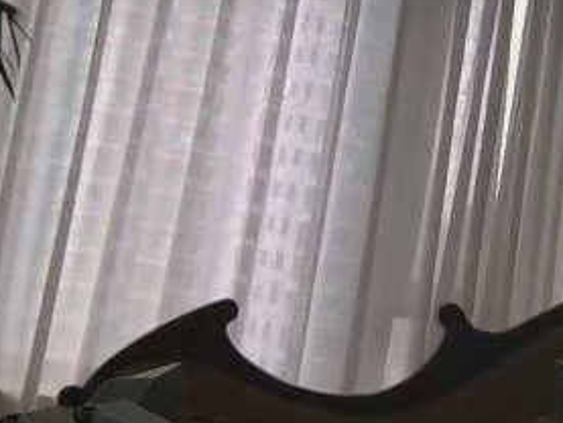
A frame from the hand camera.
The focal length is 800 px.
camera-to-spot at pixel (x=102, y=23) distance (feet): 8
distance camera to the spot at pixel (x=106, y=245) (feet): 8
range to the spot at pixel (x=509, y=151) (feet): 9
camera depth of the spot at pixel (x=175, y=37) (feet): 8
